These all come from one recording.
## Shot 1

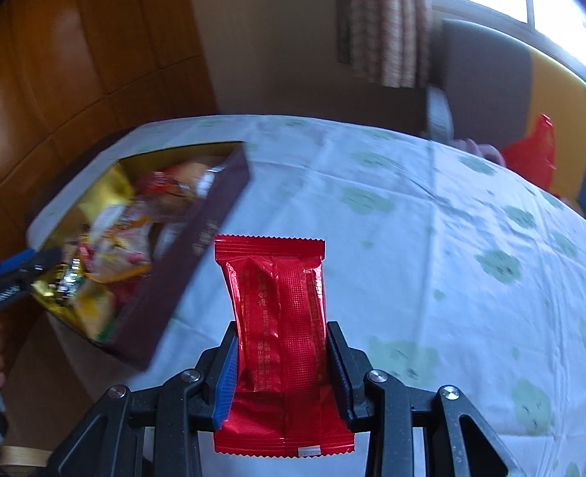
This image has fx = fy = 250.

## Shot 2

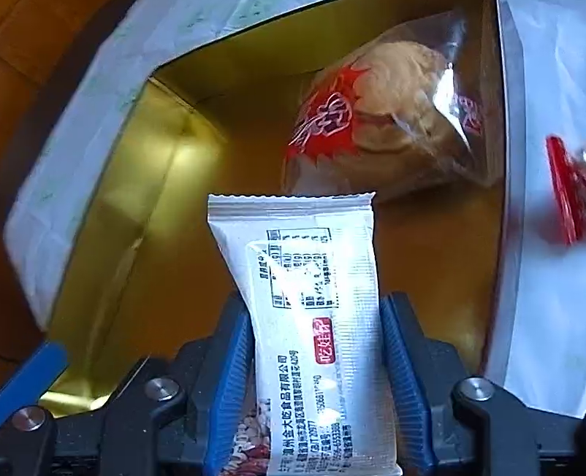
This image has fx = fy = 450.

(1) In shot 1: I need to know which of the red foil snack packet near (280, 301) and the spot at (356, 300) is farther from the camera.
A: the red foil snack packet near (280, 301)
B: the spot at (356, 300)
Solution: B
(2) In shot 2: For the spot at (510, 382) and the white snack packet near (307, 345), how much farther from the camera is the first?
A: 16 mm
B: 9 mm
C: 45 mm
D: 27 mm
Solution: C
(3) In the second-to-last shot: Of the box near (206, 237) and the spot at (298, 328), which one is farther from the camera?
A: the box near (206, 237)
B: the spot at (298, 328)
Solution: A
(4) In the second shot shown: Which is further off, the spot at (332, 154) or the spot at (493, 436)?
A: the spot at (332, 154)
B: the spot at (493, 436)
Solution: A
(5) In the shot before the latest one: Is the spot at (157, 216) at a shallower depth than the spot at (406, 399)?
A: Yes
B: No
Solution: B
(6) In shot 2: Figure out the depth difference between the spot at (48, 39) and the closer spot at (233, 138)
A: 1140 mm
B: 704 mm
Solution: B
